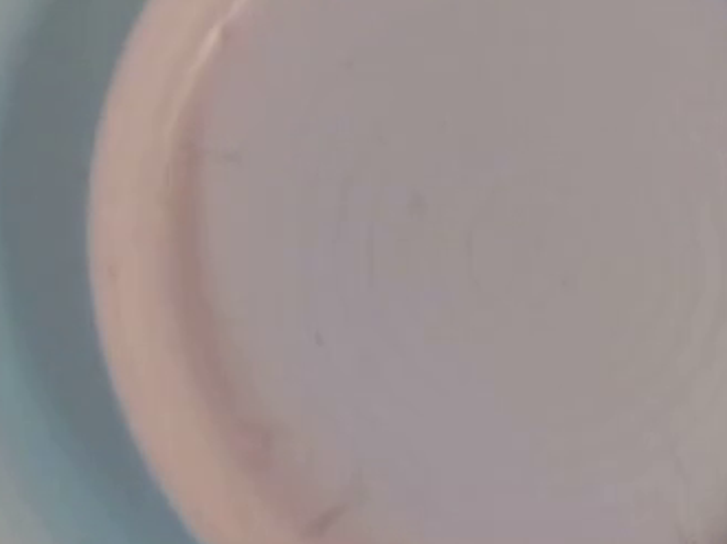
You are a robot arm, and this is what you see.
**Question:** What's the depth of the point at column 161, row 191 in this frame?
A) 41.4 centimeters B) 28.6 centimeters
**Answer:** B

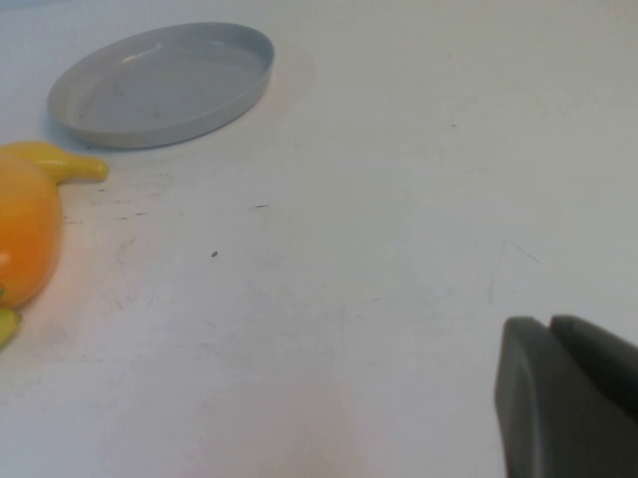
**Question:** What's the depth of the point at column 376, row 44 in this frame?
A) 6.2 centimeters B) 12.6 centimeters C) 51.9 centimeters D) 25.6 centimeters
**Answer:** C

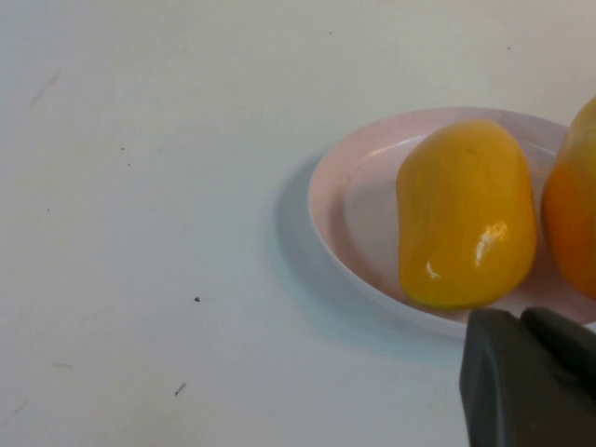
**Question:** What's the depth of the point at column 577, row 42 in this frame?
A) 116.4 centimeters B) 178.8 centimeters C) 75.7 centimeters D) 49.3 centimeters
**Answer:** D

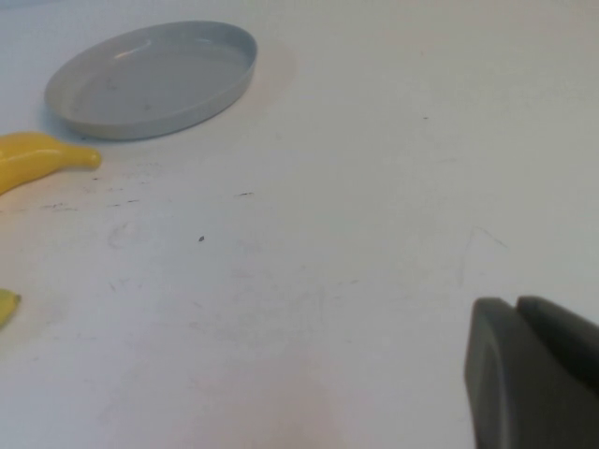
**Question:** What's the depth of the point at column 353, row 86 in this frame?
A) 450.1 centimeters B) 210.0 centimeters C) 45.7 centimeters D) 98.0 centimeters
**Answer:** C

